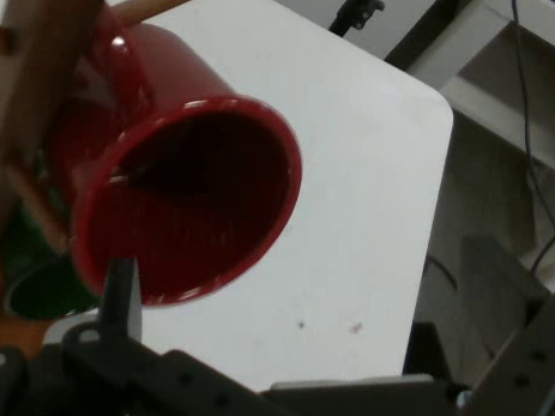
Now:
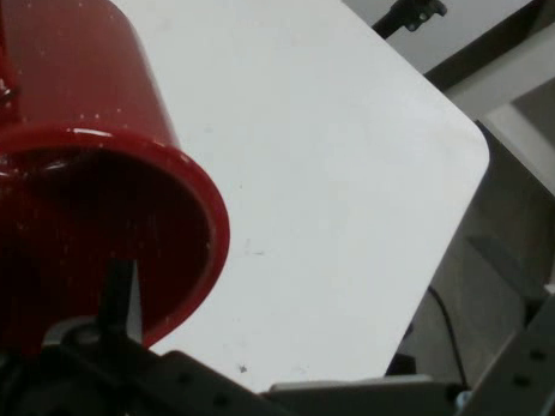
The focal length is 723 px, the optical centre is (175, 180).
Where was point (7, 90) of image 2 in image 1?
[143, 94]
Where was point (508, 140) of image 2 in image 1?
[464, 108]
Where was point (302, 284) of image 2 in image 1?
[333, 247]
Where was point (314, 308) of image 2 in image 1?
[348, 264]
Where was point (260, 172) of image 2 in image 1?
hidden
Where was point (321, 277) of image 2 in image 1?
[347, 238]
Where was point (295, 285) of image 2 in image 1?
[327, 249]
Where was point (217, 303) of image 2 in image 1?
[269, 276]
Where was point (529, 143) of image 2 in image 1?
[483, 106]
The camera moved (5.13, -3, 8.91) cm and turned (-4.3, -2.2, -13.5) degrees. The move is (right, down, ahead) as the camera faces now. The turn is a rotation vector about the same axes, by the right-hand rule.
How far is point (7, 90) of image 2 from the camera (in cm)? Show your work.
Match in image 1: (143, 94)
Lens distortion: small
Without the rotation = (143, 94) rotated by (4.3, 2.2, 13.5) degrees = (198, 37)
Shift in x = 198 - 7 = 191 px
Pixels from centre = 198 - 175 = 23 px
Depth = (focal length * move right - pixels from centre * move ahead) / shift = (723 * 5.13 - 23 * 8.91) / 191 = (3708.99 - 204.93) / 191 = 3504.06 / 191 = 18.3 cm
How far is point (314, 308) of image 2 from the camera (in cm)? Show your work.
Match in image 1: (348, 264)
Lens distortion: small
Without the rotation = (348, 264) rotated by (4.3, 2.2, 13.5) degrees = (358, 252)
Shift in y = 252 - 308 = -56 px
Pixels from centre = 252 - 180 = 72 px
Depth = (focal length * move down - pixels from centre * move ahead) / shift = (723 * (-3) - 72 * 8.91) / (-56) = (-2169 - 641.52) / (-56) = -2810.52 / (-56) = 50.2 cm
